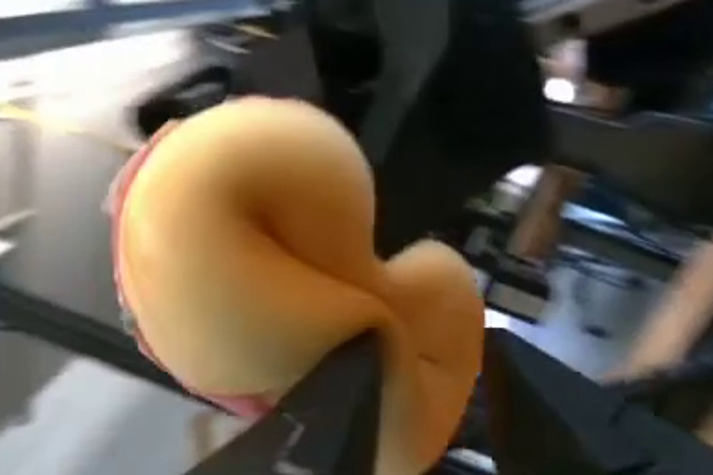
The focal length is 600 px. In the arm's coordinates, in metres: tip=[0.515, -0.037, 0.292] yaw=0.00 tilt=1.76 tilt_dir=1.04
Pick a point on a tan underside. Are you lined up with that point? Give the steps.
Tan underside: pixel (297, 271)
Going straight down, the gripper lands at: (442, 360)
Error right in the picture ≈ 0.005 m, ignoring height (the point only appears left of the landing spot because of the viewpoint)
Error up in the picture ≈ -0.012 m, ignoring height (the point only appears above the landing spot because of the viewpoint)
Picture right, in the arm's axes = (cos(yaw), sin(yaw)) = (cos(0.00), sin(0.00)) = (1.000, 0.000)
Picture up, in the arm's axes = (-sin(yaw), cos(yaw)) = (0.000, 1.000)
Move = error right * picture right + error up * picture up = 0.005 * (1.000, 0.000) + (-0.012) * (0.000, 1.000) = (0.005, -0.012) m
Target = tip + move = (0.515, -0.037) + (0.005, -0.012) = (0.520, -0.049) m
Length of the move = sqrt(0.005^2 + (-0.012)^2) = 0.013 m
Lined up (within 0.02 m)? 0.013 < 0.02, so yes
